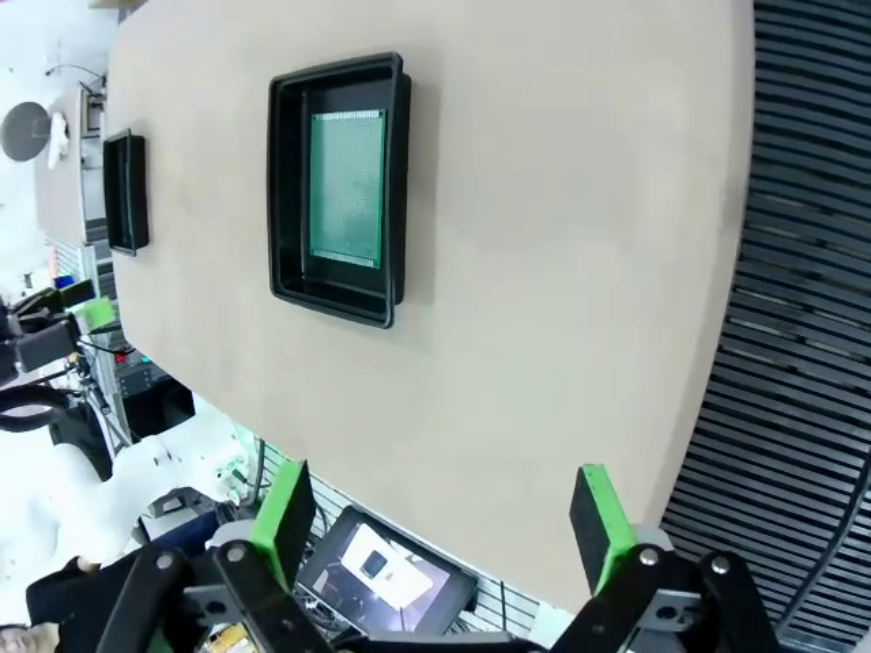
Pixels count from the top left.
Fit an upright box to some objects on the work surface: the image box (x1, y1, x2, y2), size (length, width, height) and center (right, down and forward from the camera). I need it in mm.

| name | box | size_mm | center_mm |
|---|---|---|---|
| black plastic tray | [268, 53, 411, 328] | [188, 138, 32] | [-73, -104, 353] |

